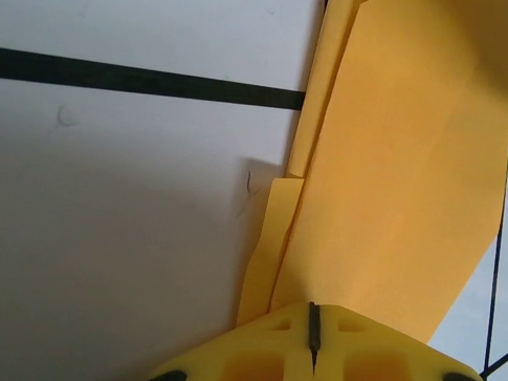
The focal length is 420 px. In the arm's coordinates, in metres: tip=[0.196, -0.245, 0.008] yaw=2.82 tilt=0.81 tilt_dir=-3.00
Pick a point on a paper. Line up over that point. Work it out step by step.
Paper: at (395, 227)
Where the gripper would land: (303, 320)
Error right in the image: about 0.031 m
Error up in the image: about 0.017 m
Image right, in the arm's axes = (cos(yaw), sin(yaw)) = (cos(2.82), sin(2.82)) = (-0.949, 0.316)
Image up, in the arm's axes = (-sin(yaw), cos(yaw)) = (-0.316, -0.949)
Move = error right * image right + error up * image up = 0.031 * (-0.949, 0.316) + 0.017 * (-0.316, -0.949) = (-0.035, -0.006) m
New position = tip + move = (0.196, -0.245) + (-0.035, -0.006) = (0.161, -0.251) m
Distance to move = sqrt((-0.035)^2 + (-0.006)^2) = 0.036 m
Lined up before the move (within 0.02 m)? 0.036 >= 0.02, so no
